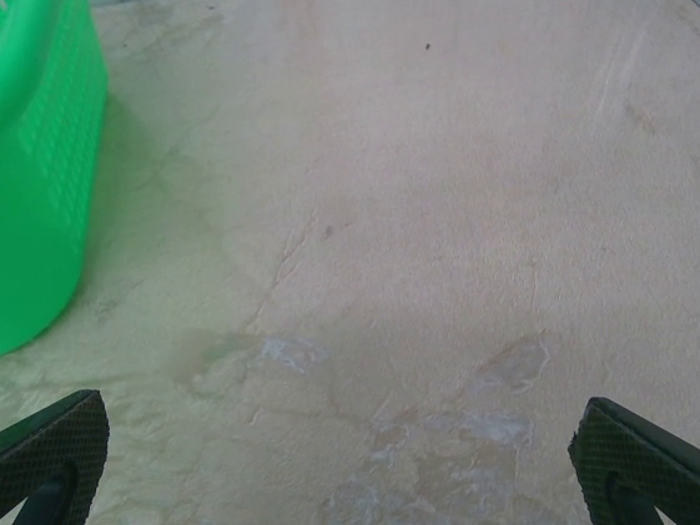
How far does the camera sit from point 335,150?
Somewhere near 9.2 inches.
What depth does the camera see point 416,306 at?
Depth: 7.1 inches.
Along the viewing direction, how far away is point 135,85?
Looks like 11.2 inches.
Which is nearer in depth, point 392,171 or point 512,336?
Pretty sure it's point 512,336.
From this vantage point, how far off is point 195,331?
About 7.1 inches.
Point 537,372: more than 2.7 inches from the lens or not? Write 1 for yes and 0 for no.
1
What's the distance between point 512,336 and point 135,85?
About 9.9 inches.
